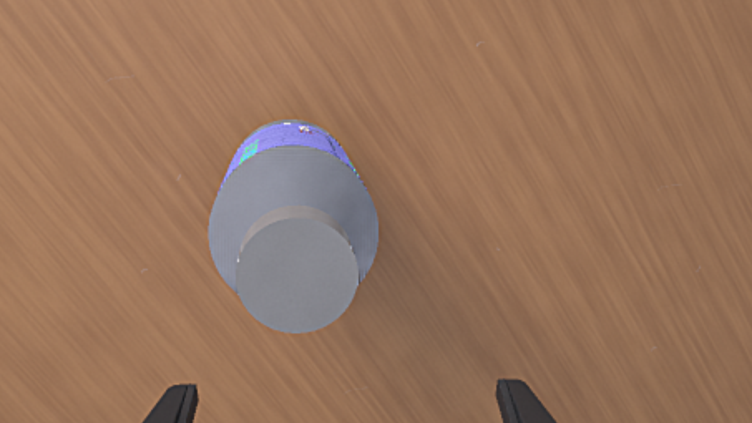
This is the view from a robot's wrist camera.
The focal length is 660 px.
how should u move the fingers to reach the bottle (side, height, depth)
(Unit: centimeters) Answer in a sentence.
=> I can touch the bottle with my fingertips by moving 1.2 cm left, 2.9 cm up and 2.3 cm forward.
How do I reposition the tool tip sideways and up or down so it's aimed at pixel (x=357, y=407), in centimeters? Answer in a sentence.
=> For a straight-on approach to pixel (x=357, y=407), shift the end effector 0.5 cm right and 11.9 cm down.
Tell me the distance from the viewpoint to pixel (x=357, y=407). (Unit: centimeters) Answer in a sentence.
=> The scene depth at pixel (x=357, y=407) is 31.2 cm.
